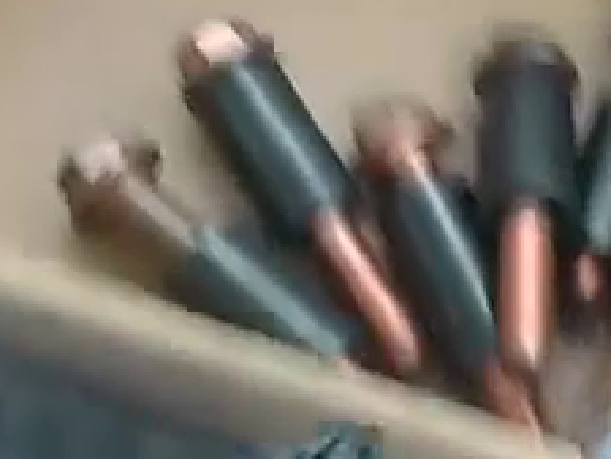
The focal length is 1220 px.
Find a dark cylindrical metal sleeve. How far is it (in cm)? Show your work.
Pixel: (245, 101)
Edges: (220, 65), (319, 214)
Size in the image = √((319 − 220)² + (214 − 65)²) = 179 px
Real size ≈ 3.4 cm
Depth = focal length × real size ÷ size in the image = 1220 × 3.4 ÷ 179 = 23.2 cm
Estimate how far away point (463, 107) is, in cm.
24.6
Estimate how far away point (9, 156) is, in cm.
23.5
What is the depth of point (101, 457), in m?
0.22
